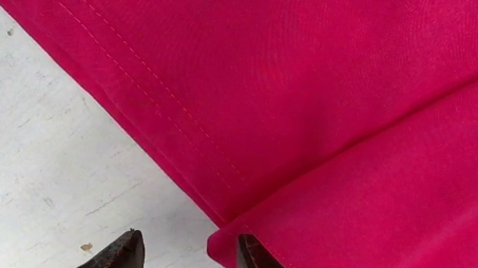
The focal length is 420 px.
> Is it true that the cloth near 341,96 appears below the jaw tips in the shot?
No.
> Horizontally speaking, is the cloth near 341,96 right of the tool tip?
Yes.
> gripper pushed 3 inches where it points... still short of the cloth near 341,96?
No.
